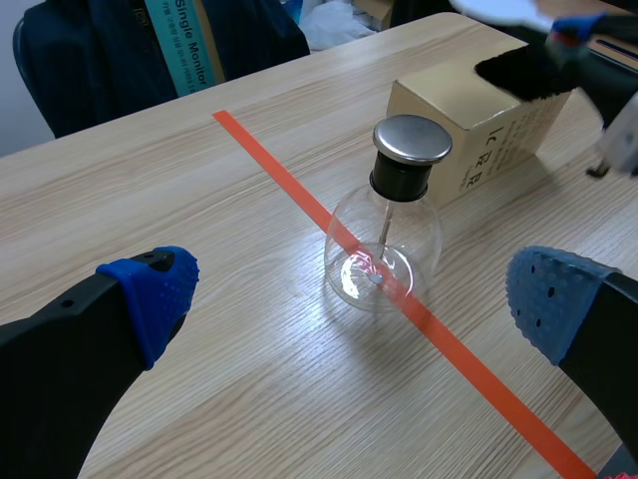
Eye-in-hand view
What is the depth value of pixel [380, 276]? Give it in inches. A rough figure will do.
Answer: about 12 in
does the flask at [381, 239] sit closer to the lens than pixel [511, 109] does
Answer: yes
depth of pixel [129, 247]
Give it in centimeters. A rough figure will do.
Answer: about 37 cm
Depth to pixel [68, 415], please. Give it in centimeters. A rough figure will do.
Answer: about 7 cm
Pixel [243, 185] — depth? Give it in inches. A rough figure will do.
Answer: about 17 in
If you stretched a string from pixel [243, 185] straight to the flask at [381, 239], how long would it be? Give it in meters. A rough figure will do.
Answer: about 0.20 m
